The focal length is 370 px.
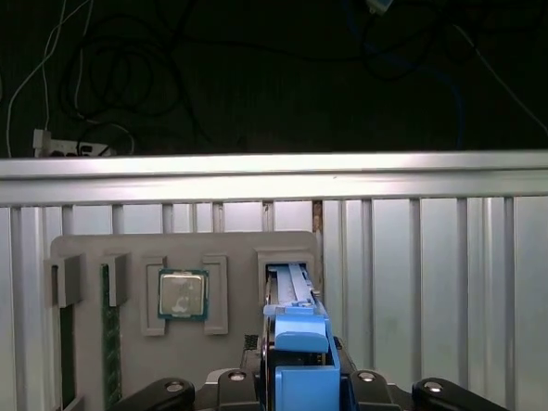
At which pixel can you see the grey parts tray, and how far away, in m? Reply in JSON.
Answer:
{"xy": [240, 250], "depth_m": 0.285}

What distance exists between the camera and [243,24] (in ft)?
3.677

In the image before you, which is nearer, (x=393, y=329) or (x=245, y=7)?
(x=393, y=329)

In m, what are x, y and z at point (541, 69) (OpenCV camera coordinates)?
(0.853, -0.435, 1.166)

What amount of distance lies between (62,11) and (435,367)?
1346 mm

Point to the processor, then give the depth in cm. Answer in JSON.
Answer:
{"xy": [182, 294], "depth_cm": 27.1}

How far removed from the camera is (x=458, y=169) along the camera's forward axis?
299mm

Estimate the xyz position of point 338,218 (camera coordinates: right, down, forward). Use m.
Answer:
(0.052, 0.011, 0.297)

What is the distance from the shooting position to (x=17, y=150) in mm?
1104

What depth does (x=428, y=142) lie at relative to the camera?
45.45 inches

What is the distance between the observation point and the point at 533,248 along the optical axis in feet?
0.994

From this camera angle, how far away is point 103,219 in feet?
0.946

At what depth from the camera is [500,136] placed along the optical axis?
1.164m

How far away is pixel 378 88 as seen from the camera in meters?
1.143

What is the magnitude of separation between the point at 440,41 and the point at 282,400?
4.250 feet

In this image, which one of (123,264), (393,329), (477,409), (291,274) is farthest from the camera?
(393,329)

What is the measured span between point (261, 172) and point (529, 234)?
22.9 cm

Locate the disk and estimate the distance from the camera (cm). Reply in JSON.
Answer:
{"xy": [300, 348], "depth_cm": 12.6}

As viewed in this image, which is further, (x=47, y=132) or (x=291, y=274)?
(x=47, y=132)

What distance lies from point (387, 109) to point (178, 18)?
70.1 centimetres
